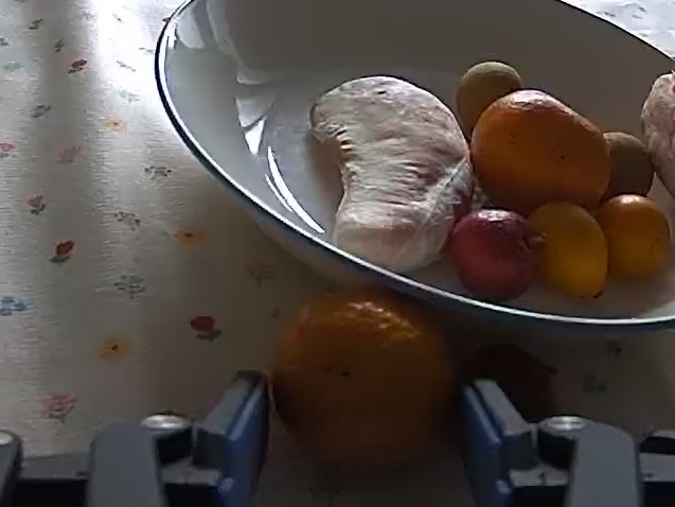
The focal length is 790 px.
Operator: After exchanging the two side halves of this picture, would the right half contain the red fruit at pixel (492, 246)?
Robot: no
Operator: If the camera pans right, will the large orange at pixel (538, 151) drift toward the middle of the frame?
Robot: yes
